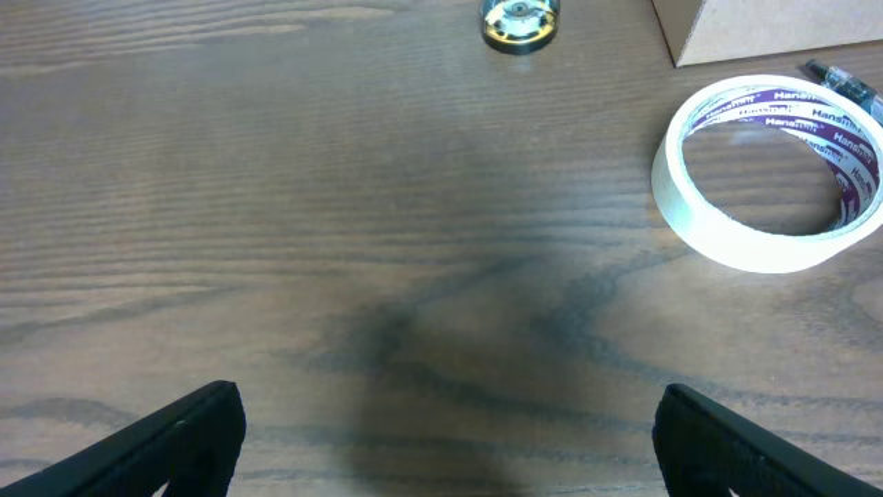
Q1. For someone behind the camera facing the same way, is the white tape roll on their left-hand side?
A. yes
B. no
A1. B. no

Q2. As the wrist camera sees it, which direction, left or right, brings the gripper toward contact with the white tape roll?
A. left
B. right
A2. B. right

